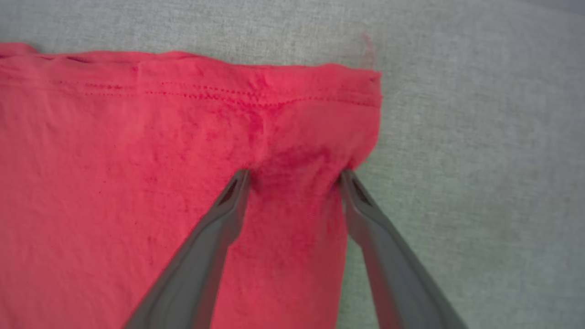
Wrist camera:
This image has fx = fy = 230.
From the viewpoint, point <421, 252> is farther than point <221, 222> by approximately 3.3cm.
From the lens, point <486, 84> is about 10.5cm away.
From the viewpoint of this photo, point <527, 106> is 10.4cm away.
